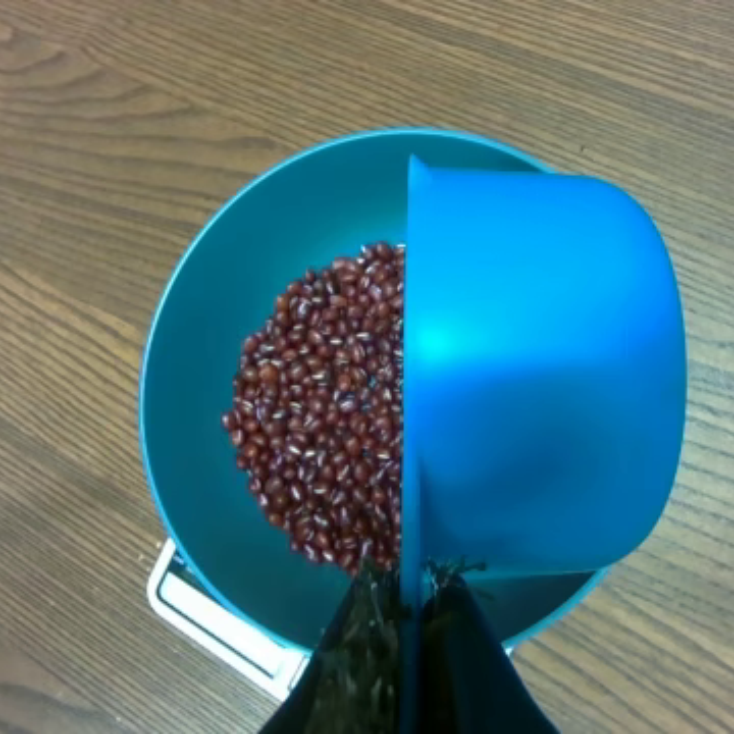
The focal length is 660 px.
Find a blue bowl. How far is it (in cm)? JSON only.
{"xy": [321, 204], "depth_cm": 24.1}
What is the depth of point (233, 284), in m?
0.24
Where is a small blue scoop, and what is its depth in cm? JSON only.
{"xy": [543, 304], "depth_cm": 10.2}
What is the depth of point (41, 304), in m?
0.35
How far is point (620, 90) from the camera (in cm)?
31.2
